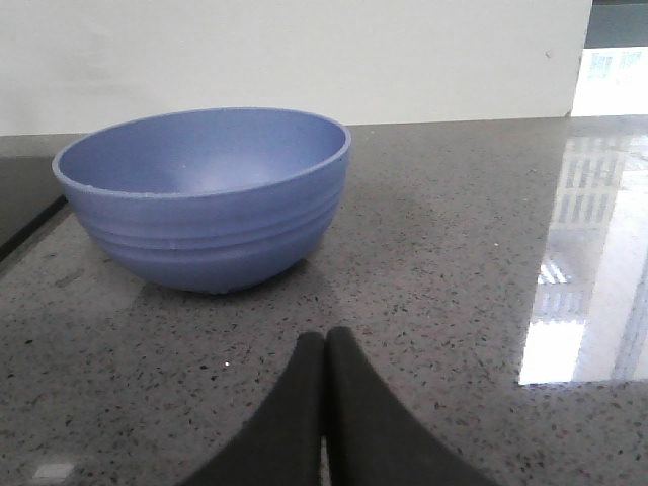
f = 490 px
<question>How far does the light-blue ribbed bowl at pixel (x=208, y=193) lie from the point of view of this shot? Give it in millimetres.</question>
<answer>197 mm.</answer>
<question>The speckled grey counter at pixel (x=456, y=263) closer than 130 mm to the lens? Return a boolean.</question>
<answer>False</answer>
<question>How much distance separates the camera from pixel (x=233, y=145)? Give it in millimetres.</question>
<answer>333 mm.</answer>
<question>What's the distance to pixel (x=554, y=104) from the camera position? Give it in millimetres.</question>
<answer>550 mm.</answer>
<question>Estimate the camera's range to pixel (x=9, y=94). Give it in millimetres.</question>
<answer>529 mm.</answer>
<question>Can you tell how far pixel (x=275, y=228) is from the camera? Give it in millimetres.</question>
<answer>216 mm.</answer>
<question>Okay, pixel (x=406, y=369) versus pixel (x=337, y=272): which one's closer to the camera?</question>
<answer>Pixel (x=406, y=369).</answer>
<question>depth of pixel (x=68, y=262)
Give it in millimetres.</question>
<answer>301 mm.</answer>
